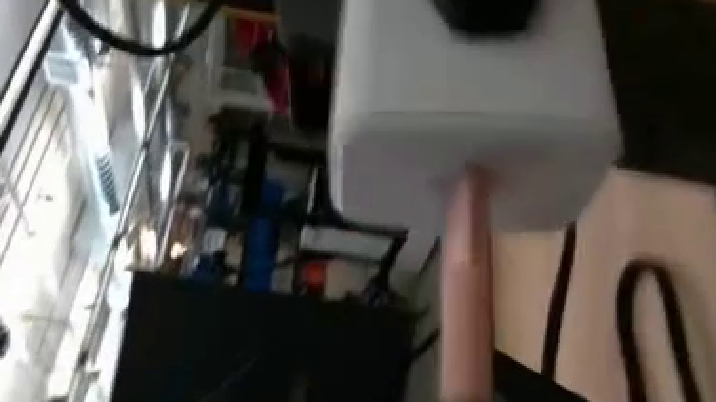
**Does the spot at 65,109 or the spot at 536,120 sit farther from the camera?**
The spot at 65,109

**Looking at this photo, is the spot at 520,254 or the spot at 98,145 farther from where the picture was taken?**
The spot at 98,145

**Which one is farther, camera-wise: the spot at 652,227 or the spot at 520,380?**
The spot at 652,227

**Tell me the distance from the viewpoint to the spot at 56,233. Measure in mm.**
4682 mm

